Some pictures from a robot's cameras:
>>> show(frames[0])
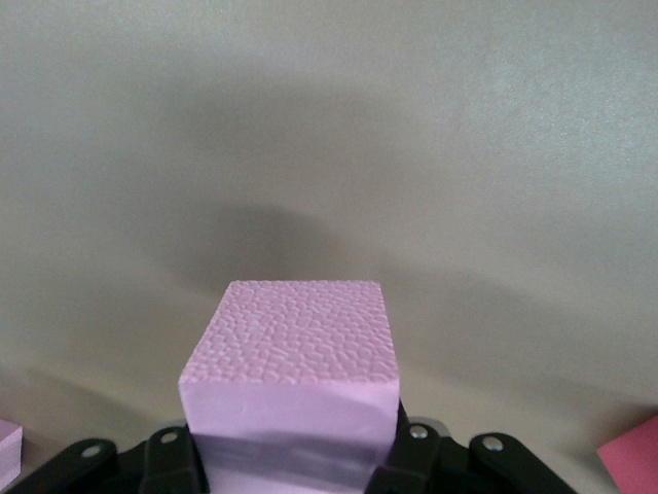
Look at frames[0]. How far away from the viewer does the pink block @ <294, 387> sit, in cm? It's roughly 10.2 cm from the lens.
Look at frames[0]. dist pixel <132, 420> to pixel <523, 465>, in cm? I get 34.8 cm.
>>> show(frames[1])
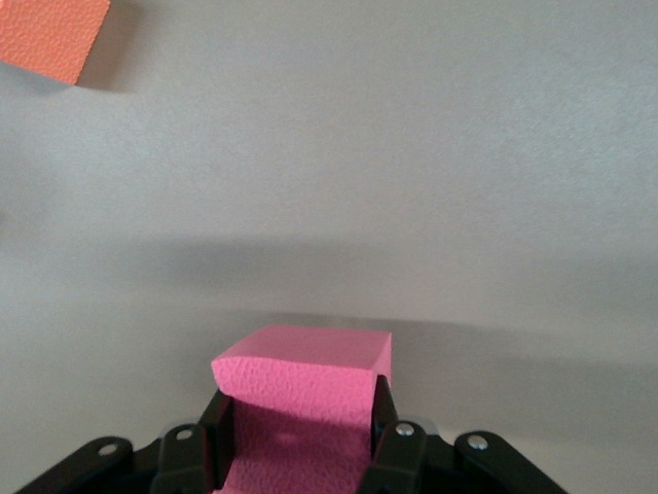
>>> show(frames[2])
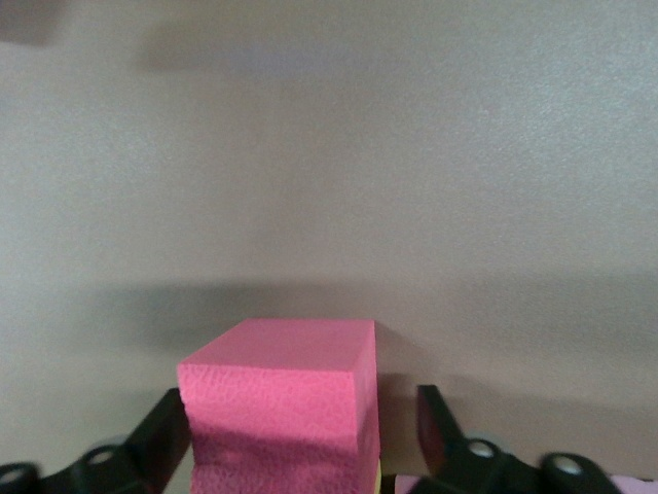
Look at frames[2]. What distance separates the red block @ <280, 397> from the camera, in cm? 11.8 cm from the camera.
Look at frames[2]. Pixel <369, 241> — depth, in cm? 17.0 cm, roughly.
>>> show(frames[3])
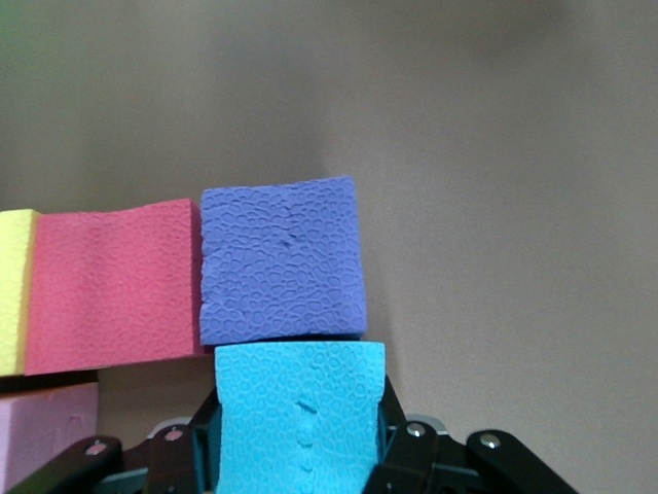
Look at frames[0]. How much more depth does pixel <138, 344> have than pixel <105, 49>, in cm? Just about 7.3 cm.
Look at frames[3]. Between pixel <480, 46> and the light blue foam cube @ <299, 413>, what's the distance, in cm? Somewhere around 22.1 cm.
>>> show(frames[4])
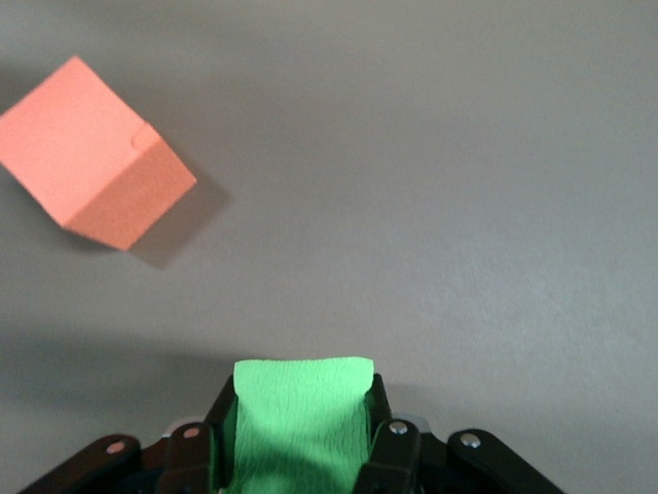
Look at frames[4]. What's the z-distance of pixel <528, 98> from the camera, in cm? Approximately 25.8 cm.
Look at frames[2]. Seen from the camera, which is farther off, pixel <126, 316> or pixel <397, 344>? Pixel <126, 316> lies farther out.
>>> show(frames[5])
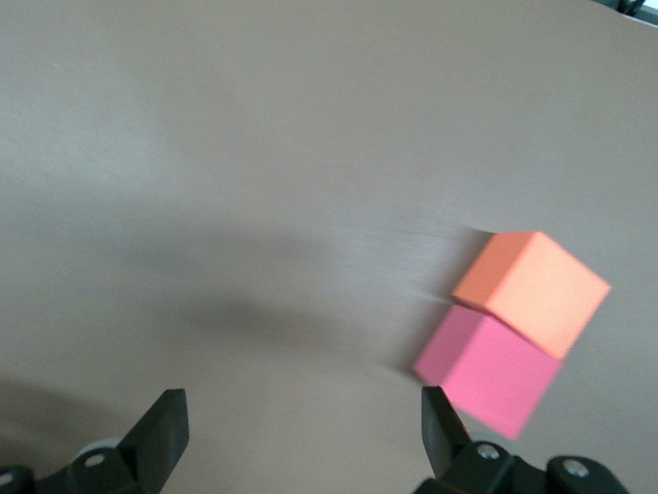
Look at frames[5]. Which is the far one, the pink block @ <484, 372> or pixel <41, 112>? Pixel <41, 112>.
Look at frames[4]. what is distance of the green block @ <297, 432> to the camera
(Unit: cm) It's roughly 13.2 cm from the lens.
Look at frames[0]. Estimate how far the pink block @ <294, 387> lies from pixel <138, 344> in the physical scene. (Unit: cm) It's about 26.1 cm.
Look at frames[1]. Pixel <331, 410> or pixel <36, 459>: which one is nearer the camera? Closer: pixel <331, 410>
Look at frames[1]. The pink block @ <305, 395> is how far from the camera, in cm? Depth: 12.5 cm.
